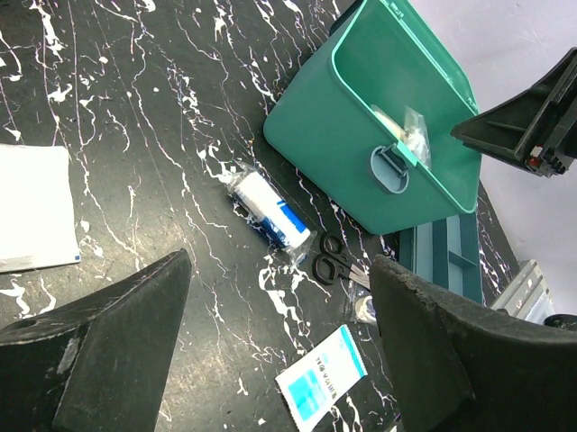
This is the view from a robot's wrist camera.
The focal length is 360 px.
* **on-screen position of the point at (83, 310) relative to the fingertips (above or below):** below
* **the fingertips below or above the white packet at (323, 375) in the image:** above
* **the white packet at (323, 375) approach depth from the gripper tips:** 0.9 inches
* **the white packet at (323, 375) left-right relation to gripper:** right
